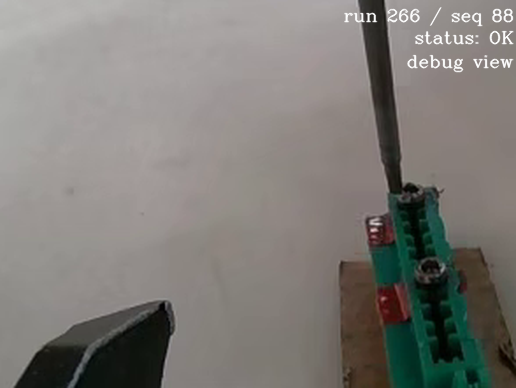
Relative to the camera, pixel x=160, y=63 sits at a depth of 19.2cm.
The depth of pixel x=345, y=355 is 11.2cm.
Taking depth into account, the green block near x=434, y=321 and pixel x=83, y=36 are 15.0cm apart.
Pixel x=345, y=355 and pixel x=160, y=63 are 10.7cm apart.
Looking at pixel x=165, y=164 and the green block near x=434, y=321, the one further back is pixel x=165, y=164.
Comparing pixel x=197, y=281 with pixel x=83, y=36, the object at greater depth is pixel x=83, y=36.
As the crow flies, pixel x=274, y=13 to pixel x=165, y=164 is 6.4cm.
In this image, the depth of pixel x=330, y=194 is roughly 14.4cm.
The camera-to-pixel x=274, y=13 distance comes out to 20.1cm.
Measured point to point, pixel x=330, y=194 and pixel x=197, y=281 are 3.3cm apart.
